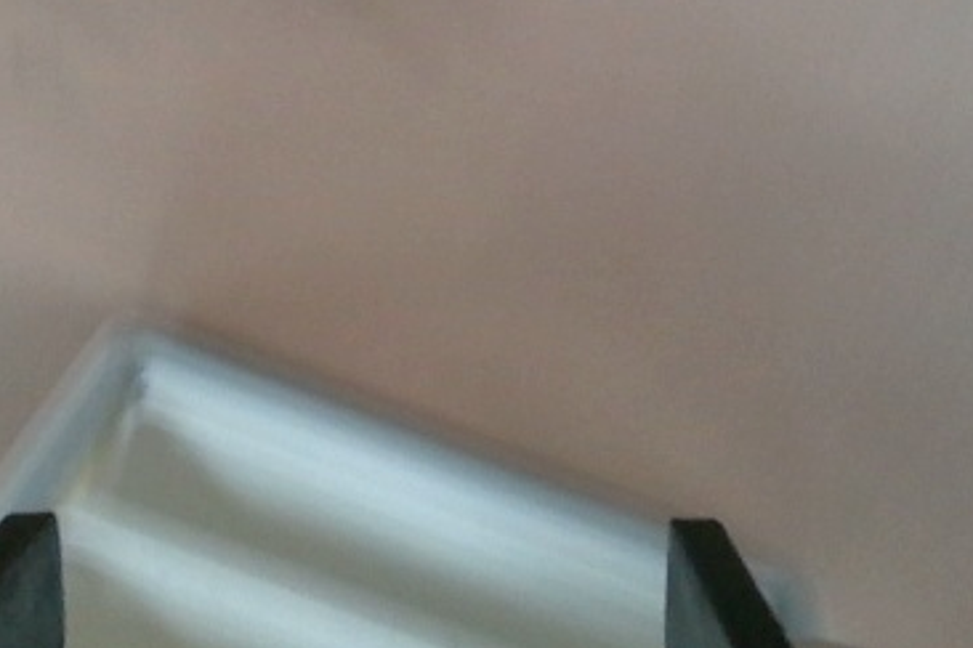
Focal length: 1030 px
What's the approach-axis offset to the blurred drawer fronts at (x=370, y=574) from the fingertips? Tell me briefly. 0.225 m along the approach axis.
